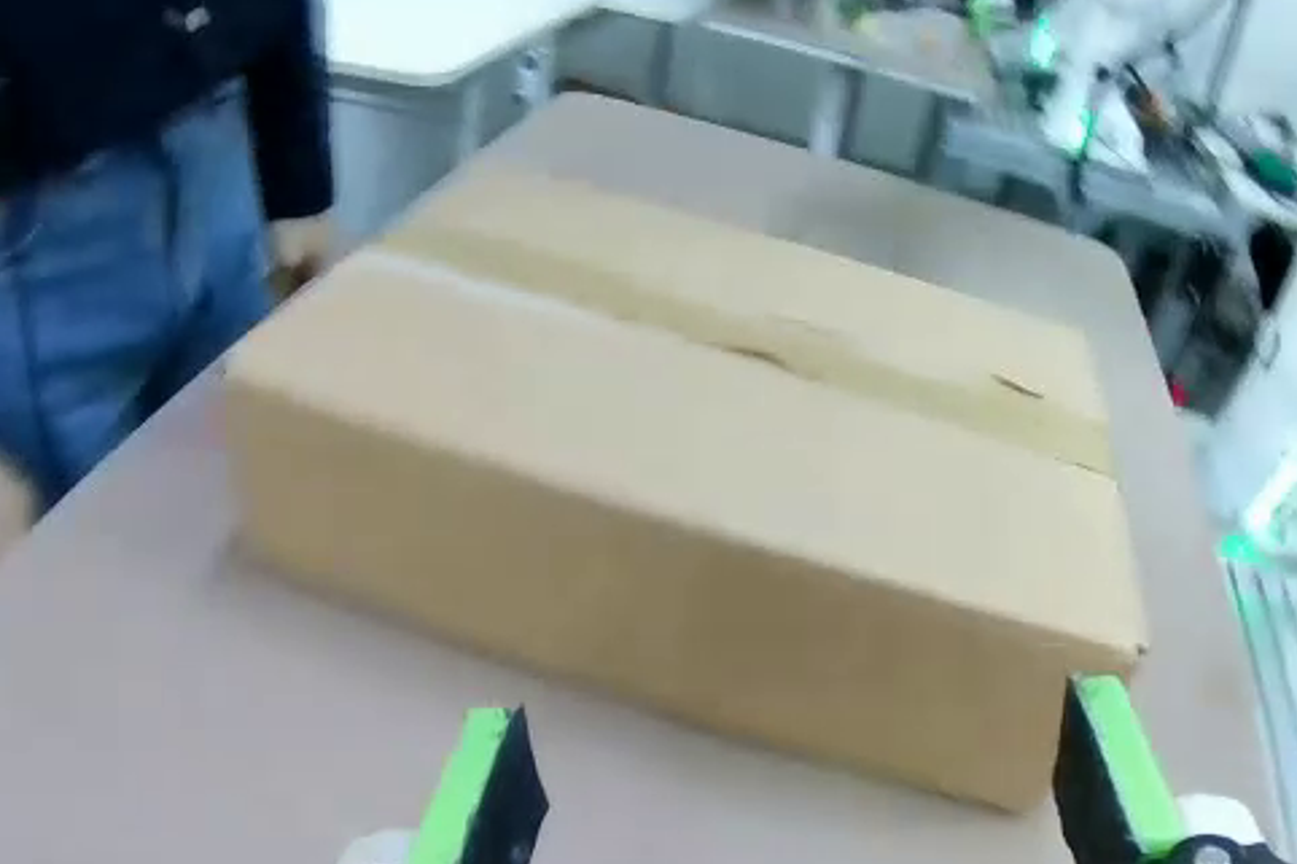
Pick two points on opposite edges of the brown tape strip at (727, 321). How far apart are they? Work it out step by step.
Actual span ≈ 32.7 cm
Edges: (438, 231), (1106, 441)
Span in the image = √((1106 − 438)² + (441 − 231)²) = 700 px
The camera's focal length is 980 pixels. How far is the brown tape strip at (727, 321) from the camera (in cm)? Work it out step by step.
Depth = focal length × actual span / span in the image = 980 × 32.7 / 700 = 45.8 cm
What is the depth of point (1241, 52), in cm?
272.2
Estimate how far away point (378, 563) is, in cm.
37.3
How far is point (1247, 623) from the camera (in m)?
0.71
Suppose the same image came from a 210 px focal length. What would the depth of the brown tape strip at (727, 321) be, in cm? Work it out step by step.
Depth = focal length × actual span / span in the image = 210 × 32.7 / 700 = 9.8 cm
